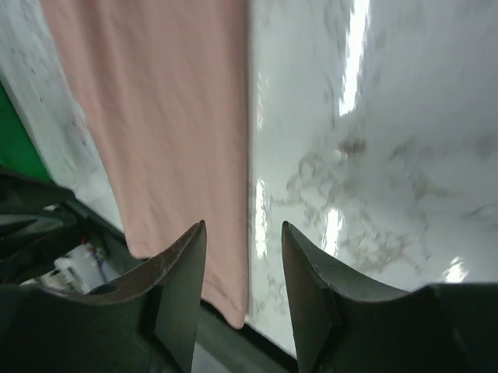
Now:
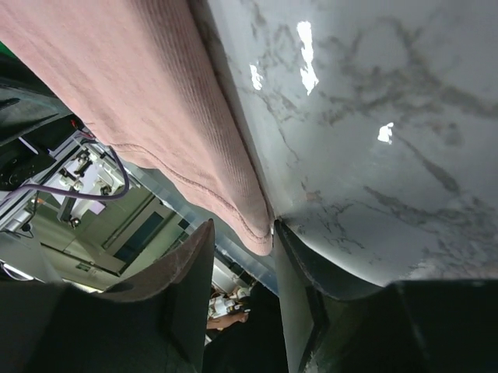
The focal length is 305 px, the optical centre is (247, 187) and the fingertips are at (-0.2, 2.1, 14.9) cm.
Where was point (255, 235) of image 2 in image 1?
[240, 309]
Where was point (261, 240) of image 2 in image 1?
[242, 313]
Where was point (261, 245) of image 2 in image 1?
[242, 317]
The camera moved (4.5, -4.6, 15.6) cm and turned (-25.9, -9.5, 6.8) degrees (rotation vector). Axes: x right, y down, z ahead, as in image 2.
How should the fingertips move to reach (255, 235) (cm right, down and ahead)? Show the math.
Same point in image 1: (240, 309)
Lens distortion: small
With the camera's turn undone = (240, 309) rotated by (25.9, 9.5, -6.8) degrees = (296, 163)
Shift in y = 163 - 235 = -72 px
Pixels from centre = 163 - 187 = -24 px
Depth = (focal length * move down - pixels from centre * move ahead) / shift = (305 * (-4.6) - (-24) * 15.6) / (-72) = (-1403 - (-374.4)) / (-72) = -1028.6 / (-72) = 14.3 cm
Right of the camera = (x - centre x) * depth / focal length = (255 - 247) * 14.3 / 305 = 0.4 cm
Down from the camera = (y - centre y) * depth / focal length = (235 - 187) * 14.3 / 305 = 2.3 cm
From the fingertips = (right, down, depth) - fingertips = (0.4, 2.3, 14.3) - (-0.2, 2.1, 14.9) = (0.6, 0.2, -0.6) cm
Is that point where the fingertips would close? yes
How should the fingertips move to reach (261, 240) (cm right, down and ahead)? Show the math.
Same point in image 1: (242, 313)
Lens distortion: small
With the camera's turn undone = (242, 313) rotated by (25.9, 9.5, -6.8) degrees = (298, 166)
Shift in y = 166 - 240 = -74 px
Pixels from centre = 166 - 187 = -21 px
Depth = (focal length * move down - pixels from centre * move ahead) / shift = (305 * (-4.6) - (-21) * 15.6) / (-74) = (-1403 - (-327.6)) / (-74) = -1075.4 / (-74) = 14.5 cm
Right of the camera = (x - centre x) * depth / focal length = (261 - 247) * 14.5 / 305 = 0.7 cm
Down from the camera = (y - centre y) * depth / focal length = (240 - 187) * 14.5 / 305 = 2.5 cm
From the fingertips = (right, down, depth) - fingertips = (0.7, 2.5, 14.5) - (-0.2, 2.1, 14.9) = (0.9, 0.4, -0.4) cm
Is that point where the fingertips would close? yes
